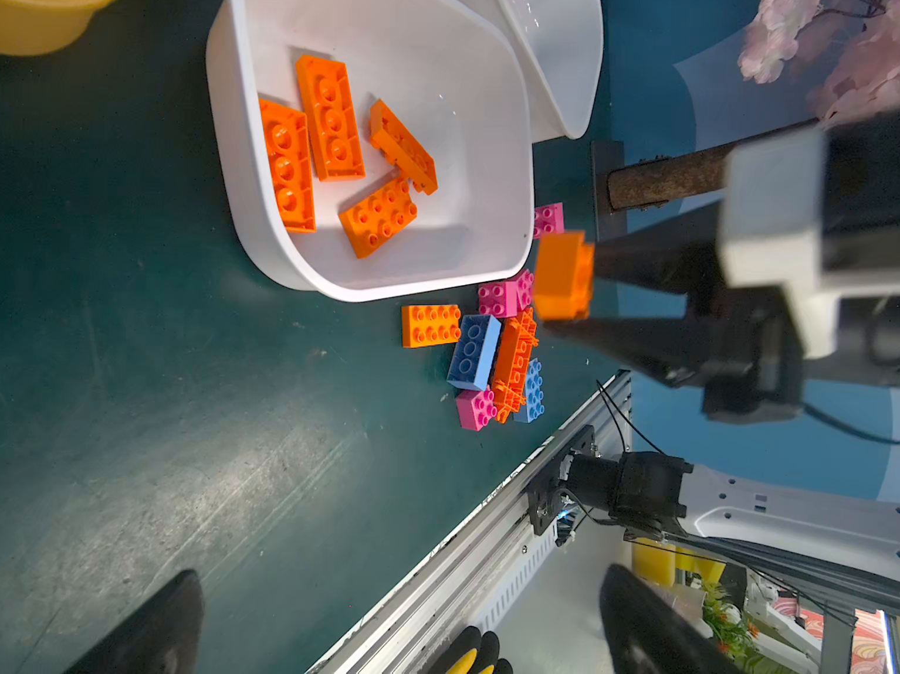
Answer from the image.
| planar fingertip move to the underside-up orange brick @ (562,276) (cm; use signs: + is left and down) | -8, -4 |
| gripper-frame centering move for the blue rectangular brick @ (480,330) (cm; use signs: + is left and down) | -8, +5 |
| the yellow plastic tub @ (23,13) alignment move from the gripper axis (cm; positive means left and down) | +12, -12 |
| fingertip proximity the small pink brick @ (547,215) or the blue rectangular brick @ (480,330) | blue rectangular brick |
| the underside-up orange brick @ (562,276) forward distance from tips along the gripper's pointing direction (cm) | 12 |
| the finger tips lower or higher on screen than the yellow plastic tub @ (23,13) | lower |
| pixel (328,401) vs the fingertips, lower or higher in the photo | higher |
